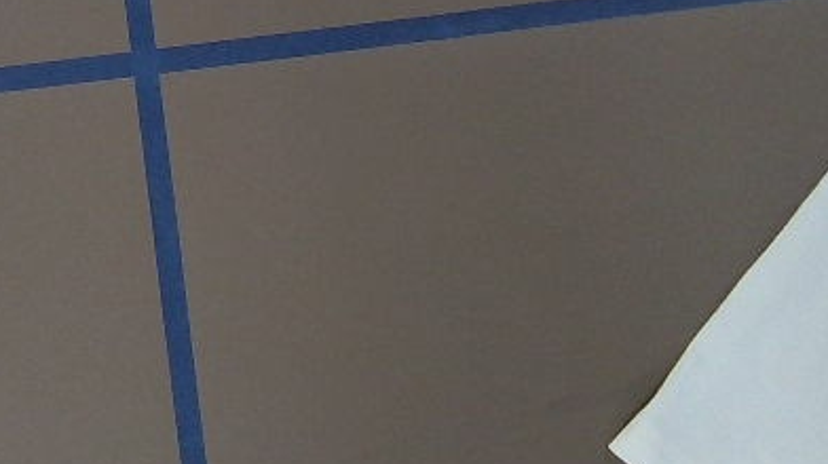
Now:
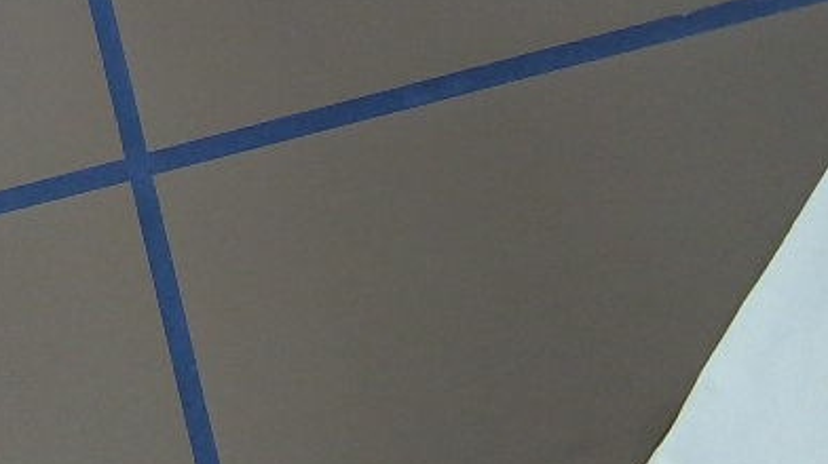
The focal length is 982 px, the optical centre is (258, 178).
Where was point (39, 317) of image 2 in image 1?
[18, 210]
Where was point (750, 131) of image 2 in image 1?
[773, 108]
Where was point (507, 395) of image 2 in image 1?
[499, 344]
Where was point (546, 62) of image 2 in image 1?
[584, 10]
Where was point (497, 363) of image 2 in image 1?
[493, 311]
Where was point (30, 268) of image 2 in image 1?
[14, 157]
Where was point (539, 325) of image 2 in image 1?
[540, 278]
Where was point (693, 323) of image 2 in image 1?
[690, 292]
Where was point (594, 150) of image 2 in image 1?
[619, 107]
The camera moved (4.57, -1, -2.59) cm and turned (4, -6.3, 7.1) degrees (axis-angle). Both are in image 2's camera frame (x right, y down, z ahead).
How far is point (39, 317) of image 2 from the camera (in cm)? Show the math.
In image 1: (18, 210)
Lens distortion: small
With the camera's turn undone = (18, 210) rotated by (-4, 6.3, -7.1) degrees = (138, 300)
Parallax in x = 138 - 39 = 99 px
Pixels from centre = 138 - 258 = -120 px
Depth = (focal length × move right - pixels from centre × move ahead) / parallax = (982 × 4.57 - (-120) × (-2.59)) / 99 = (4487.74 - 310.8) / 99 = 4176.94 / 99 = 42.2 cm
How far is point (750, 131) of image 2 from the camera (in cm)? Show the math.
In image 1: (773, 108)
Lens distortion: small
With the camera's turn undone = (773, 108) rotated by (-4, 6.3, -7.1) degrees = (907, 100)
Parallax in x = 907 - 750 = 157 px
Pixels from centre = 907 - 258 = 649 px
Depth = (focal length × move right - pixels from centre × move ahead) / parallax = (982 × 4.57 - 649 × (-2.59)) / 157 = (4487.74 - (-1680.91)) / 157 = 6168.65 / 157 = 39.3 cm
